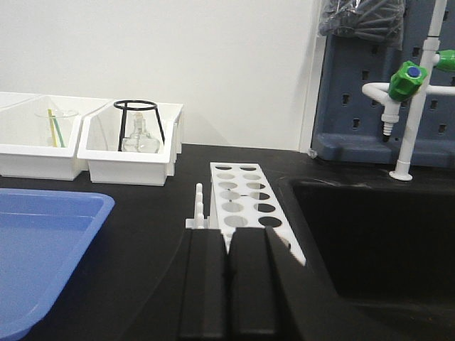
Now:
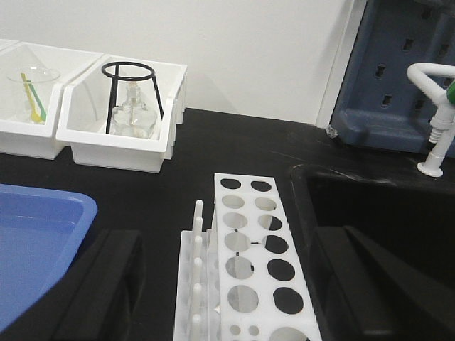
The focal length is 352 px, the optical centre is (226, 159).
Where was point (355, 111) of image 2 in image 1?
[330, 134]
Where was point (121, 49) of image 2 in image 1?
[127, 97]
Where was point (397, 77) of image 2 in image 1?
[361, 104]
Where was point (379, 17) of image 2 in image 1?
[337, 55]
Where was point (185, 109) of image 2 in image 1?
[184, 143]
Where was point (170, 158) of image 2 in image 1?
[172, 174]
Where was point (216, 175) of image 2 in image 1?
[211, 163]
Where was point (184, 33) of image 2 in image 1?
[179, 81]
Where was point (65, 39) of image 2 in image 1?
[80, 93]
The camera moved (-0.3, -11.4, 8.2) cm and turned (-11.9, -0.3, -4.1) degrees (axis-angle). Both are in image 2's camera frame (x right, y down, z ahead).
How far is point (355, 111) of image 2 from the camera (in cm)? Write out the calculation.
Same point in image 1: (330, 134)
Lens distortion: small
Corrected for the turn = (330, 134) rotated by (11.9, 0.3, 4.1) degrees = (340, 66)
Parallax in y = 66 - 111 = -45 px
Pixels from centre = 66 - 159 = -93 px
Depth = (focal length * move down - pixels from centre * move ahead) / parallax = (352 * (-11.4) - (-93) * 8.2) / (-45) = (-4012.8 - (-762.6)) / (-45) = -3250.2 / (-45) = 72.2 cm
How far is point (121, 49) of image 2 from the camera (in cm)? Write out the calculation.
Same point in image 1: (127, 97)
Lens distortion: small
Corrected for the turn = (127, 97) rotated by (11.9, 0.3, 4.1) degrees = (130, 10)
Parallax in y = 10 - 49 = -39 px
Pixels from centre = 10 - 159 = -149 px
Depth = (focal length * move down - pixels from centre * move ahead) / parallax = (352 * (-11.4) - (-149) * 8.2) / (-39) = (-4012.8 - (-1221.8)) / (-39) = -2791 / (-39) = 71.6 cm
